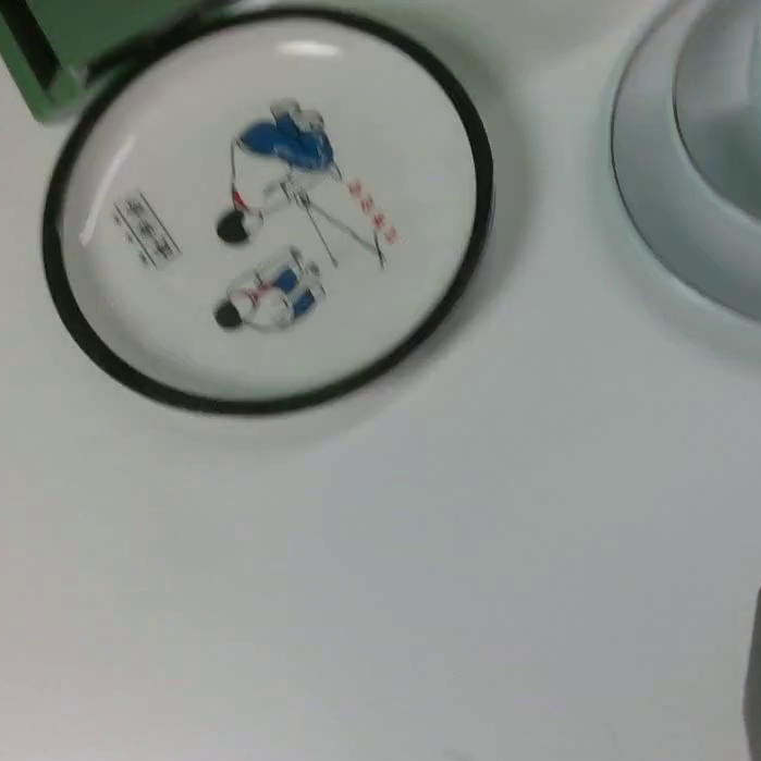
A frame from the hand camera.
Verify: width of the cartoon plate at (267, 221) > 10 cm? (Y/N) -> Y
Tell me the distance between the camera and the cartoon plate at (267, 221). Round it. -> That's 42 cm.
